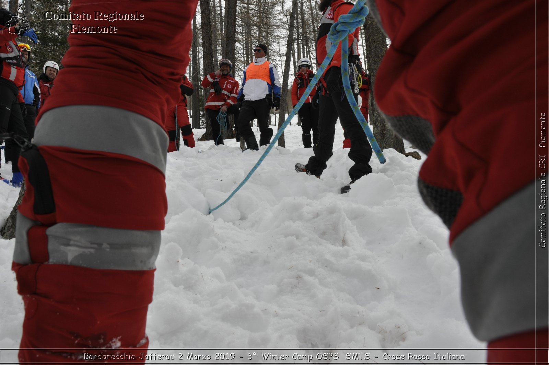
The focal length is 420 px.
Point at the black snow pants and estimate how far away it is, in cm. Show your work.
Location: (328, 133)
Endpoints: (329, 94), (351, 180)
Size in pixels = √((351 − 329)² + (180 − 94)²) = 89 px
True size ≈ 82.9 cm
Depth = focal length × true size / size in pixels = 420 × 82.9 / 89 = 391.2 cm
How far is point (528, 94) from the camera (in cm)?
142.2
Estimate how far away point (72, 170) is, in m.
1.79
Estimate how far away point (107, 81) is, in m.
1.86
